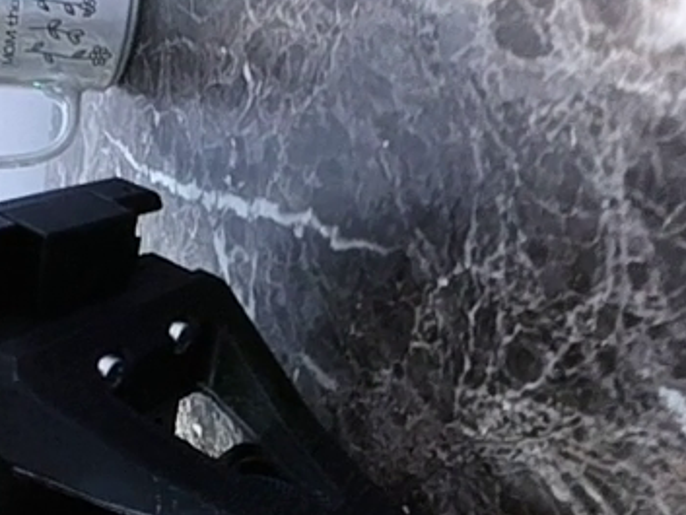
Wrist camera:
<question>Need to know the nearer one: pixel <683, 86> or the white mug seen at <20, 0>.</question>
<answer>I'd say pixel <683, 86>.</answer>
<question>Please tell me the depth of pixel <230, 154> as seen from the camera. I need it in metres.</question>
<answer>I'd say 0.204 m.</answer>
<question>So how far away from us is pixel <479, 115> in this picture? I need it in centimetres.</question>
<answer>It's 11.2 cm away.</answer>
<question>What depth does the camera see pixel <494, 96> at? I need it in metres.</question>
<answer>0.109 m or so.</answer>
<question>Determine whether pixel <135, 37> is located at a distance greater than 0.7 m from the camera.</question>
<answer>Nope.</answer>
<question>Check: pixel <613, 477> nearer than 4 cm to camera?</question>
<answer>Nope.</answer>
